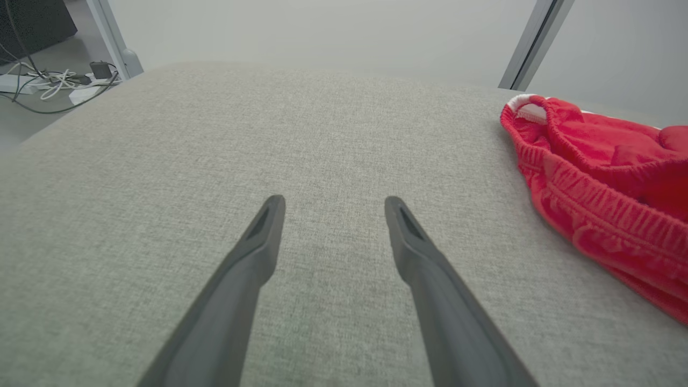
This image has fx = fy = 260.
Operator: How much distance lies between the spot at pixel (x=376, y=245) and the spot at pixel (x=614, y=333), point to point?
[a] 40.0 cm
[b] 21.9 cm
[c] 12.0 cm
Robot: [c] 12.0 cm
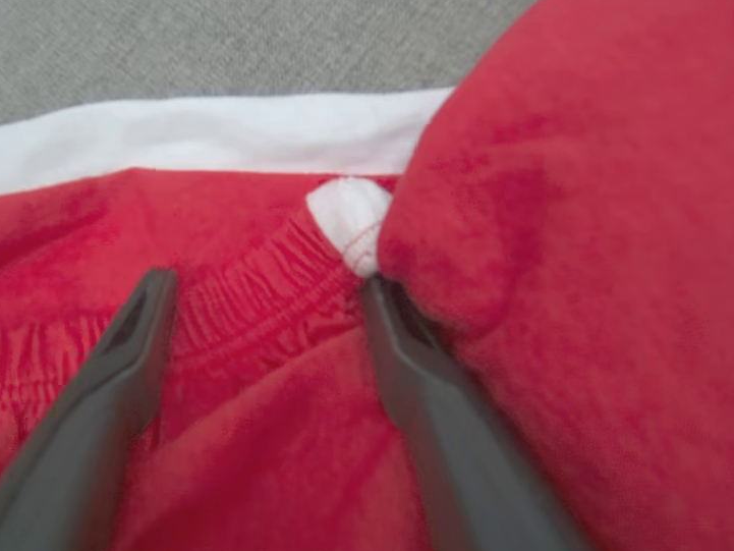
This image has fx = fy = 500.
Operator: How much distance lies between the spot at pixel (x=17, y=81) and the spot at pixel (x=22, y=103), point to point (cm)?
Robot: 0.6 cm
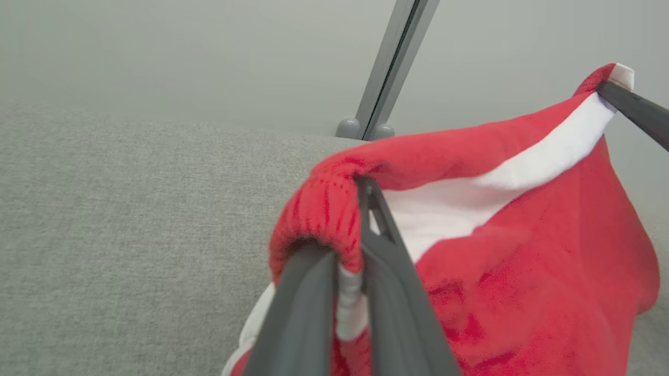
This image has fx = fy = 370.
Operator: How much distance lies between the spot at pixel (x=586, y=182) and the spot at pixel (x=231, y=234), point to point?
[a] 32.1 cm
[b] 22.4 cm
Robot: [b] 22.4 cm
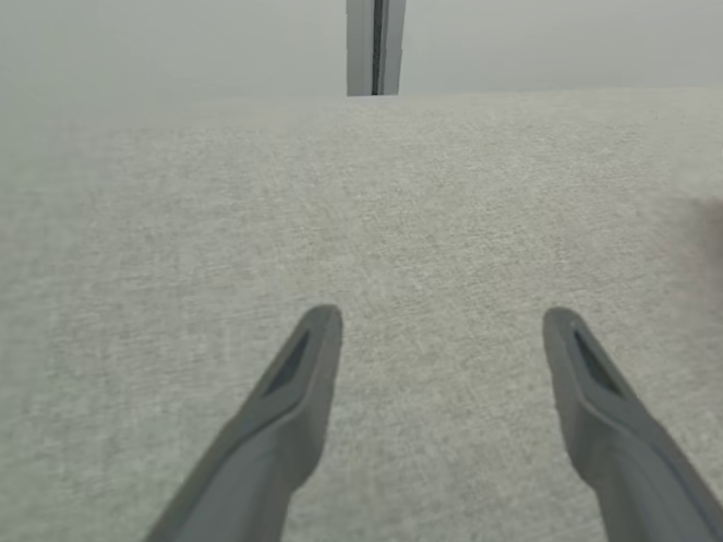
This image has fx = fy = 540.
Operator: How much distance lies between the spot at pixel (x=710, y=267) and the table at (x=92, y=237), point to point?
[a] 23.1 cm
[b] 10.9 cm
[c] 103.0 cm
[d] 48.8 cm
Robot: [a] 23.1 cm
